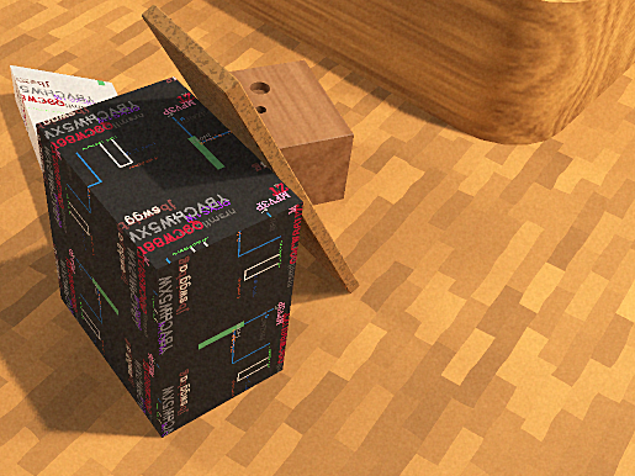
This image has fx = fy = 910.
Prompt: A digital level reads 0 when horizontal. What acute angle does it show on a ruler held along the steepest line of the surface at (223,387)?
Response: approximately 90°

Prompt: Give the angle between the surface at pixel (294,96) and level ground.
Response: approximately 0°

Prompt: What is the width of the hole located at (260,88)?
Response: approximately 0.4 in

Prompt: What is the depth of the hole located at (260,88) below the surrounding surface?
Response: approximately 0.2 in

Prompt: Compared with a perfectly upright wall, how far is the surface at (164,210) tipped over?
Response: approximately 90°

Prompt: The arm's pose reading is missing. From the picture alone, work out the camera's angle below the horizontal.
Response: approximately 45°

